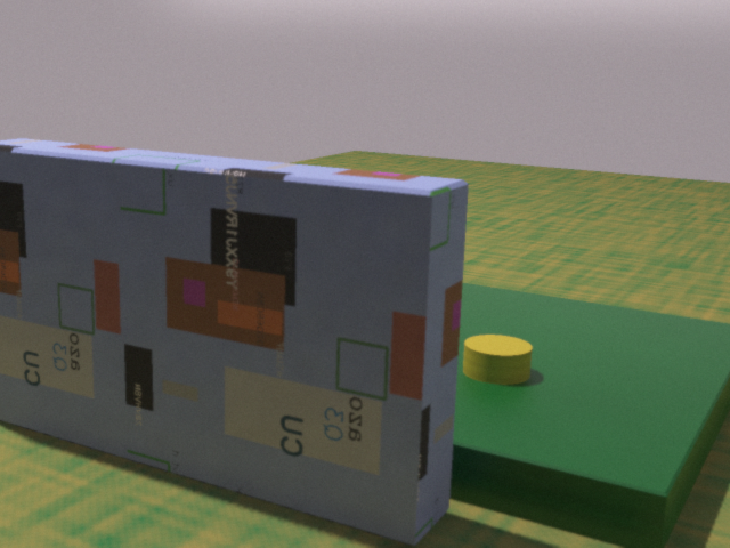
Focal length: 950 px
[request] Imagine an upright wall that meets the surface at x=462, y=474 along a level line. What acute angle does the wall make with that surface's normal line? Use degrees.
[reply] 90
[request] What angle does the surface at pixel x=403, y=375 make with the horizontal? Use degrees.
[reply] 90
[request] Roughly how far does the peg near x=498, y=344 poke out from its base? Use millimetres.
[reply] 7
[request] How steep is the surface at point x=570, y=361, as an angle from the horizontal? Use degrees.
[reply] 0
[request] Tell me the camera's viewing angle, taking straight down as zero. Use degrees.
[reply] 76
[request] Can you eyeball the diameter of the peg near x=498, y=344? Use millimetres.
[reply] 16
